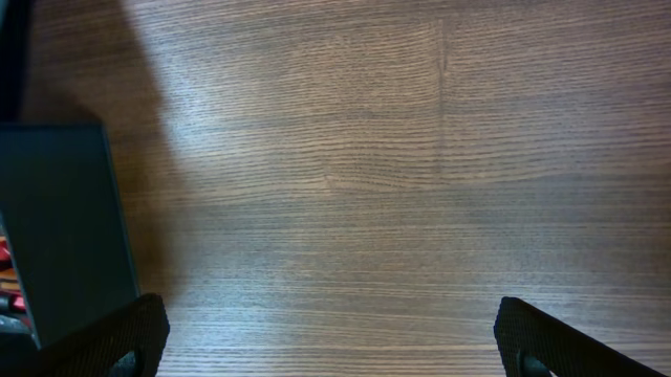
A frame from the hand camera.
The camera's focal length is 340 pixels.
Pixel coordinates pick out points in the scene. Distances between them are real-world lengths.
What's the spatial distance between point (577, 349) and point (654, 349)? Roughly 9.7 in
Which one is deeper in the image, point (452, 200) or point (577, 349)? Point (452, 200)
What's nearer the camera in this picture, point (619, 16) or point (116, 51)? Point (619, 16)
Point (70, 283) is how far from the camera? Roughly 8.4 in
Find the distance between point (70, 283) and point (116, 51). Roughly 6.1 in
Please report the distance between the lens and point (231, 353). Roughly 10.8 in
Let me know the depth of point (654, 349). Roughly 8.9 in
